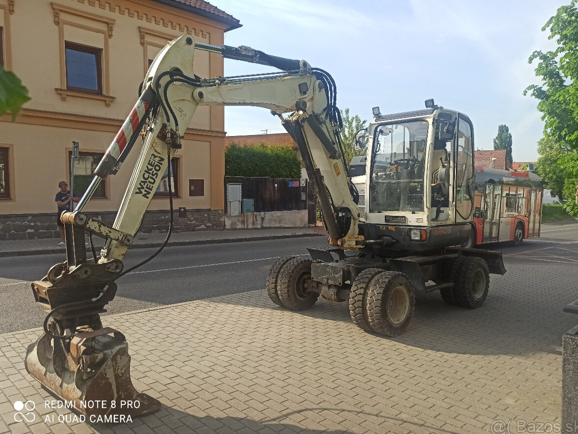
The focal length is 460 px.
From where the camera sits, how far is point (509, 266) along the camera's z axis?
480 inches

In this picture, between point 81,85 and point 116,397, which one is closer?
point 116,397

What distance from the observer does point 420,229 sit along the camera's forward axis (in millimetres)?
6740

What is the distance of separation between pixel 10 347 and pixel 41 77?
12.2 m

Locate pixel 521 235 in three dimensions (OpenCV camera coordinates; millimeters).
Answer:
(9089, 735, 18000)

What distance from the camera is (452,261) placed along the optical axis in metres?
7.41

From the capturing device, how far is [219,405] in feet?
13.0

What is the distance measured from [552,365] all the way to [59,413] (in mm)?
4924

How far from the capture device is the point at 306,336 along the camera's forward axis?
19.3 ft

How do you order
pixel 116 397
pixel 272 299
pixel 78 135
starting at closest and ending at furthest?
pixel 116 397
pixel 272 299
pixel 78 135

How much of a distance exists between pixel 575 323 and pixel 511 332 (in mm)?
1284

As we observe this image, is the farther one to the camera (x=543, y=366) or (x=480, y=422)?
(x=543, y=366)

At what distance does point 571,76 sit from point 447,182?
862 centimetres

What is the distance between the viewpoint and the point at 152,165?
4.31 m

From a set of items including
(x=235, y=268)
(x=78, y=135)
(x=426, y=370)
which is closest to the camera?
(x=426, y=370)

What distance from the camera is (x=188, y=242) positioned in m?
15.5

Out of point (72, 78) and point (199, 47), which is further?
point (72, 78)

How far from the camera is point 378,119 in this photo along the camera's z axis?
7.76 metres

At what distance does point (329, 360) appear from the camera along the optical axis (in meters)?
5.07

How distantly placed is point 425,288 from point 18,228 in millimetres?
12902

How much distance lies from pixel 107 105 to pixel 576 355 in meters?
16.1

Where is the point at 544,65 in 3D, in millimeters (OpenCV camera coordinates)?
(8011, -4757, 14440)

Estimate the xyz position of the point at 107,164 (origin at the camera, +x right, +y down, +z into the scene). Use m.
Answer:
(-1.63, -0.47, 4.13)
